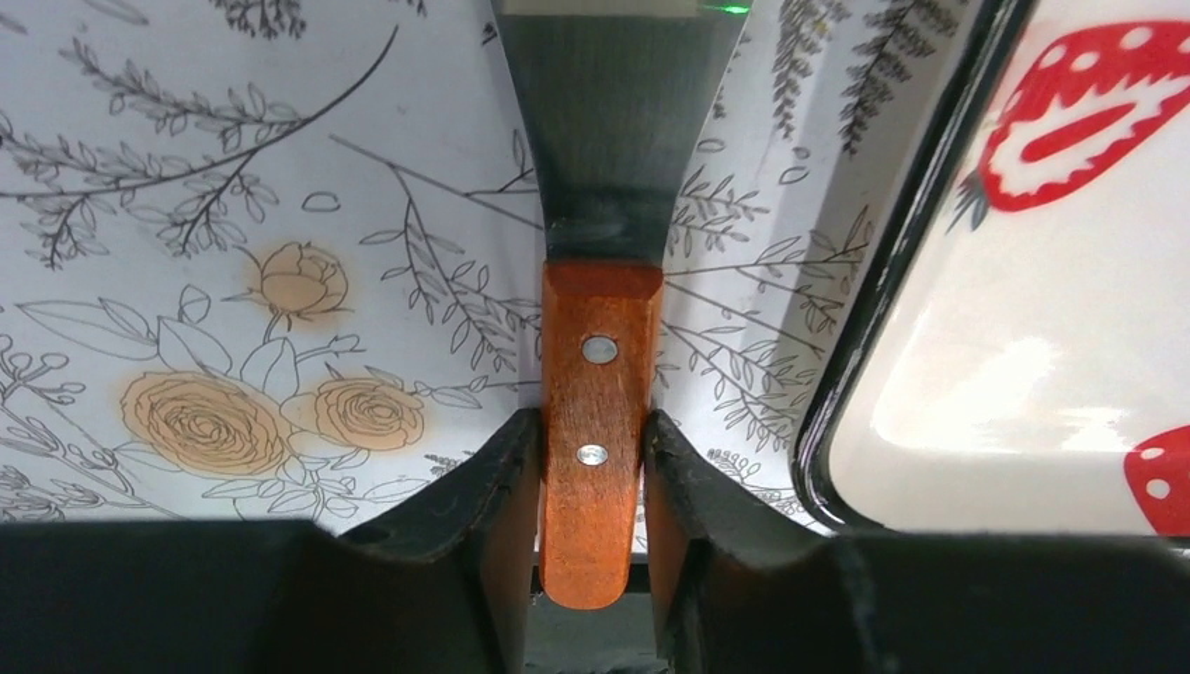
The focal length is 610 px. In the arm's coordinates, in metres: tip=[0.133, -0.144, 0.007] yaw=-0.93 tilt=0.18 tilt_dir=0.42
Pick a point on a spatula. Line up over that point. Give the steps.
Spatula: at (601, 323)
Where the gripper would land: (589, 419)
Gap right in the image ≈ 0.001 m
Gap up in the image ≈ 0.040 m
Image right, in the arm's axes = (cos(yaw), sin(yaw)) = (cos(-0.93), sin(-0.93)) = (0.598, -0.802)
Image up, in the arm's axes = (-sin(yaw), cos(yaw)) = (0.802, 0.598)
Move = gap right · image right + gap up · image up = 0.001 · (0.598, -0.802) + 0.040 · (0.802, 0.598) = (0.033, 0.023) m
Target = tip + move = (0.133, -0.144) + (0.033, 0.023) = (0.166, -0.121) m
Length of the move = √(0.033² + 0.023²) = 0.040 m
Lined up before the move (within 0.02 m)? 0.040 ≥ 0.02, so no
